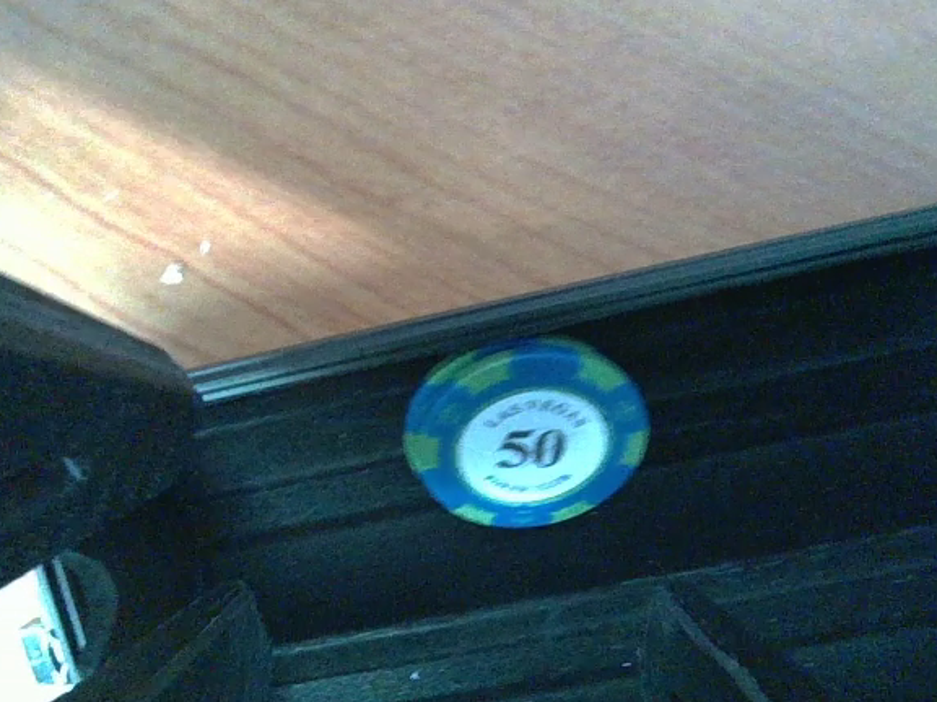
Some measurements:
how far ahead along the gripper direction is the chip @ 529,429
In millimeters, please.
It's 24 mm.

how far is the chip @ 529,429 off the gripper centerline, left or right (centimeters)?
Around 1.3 cm to the right.

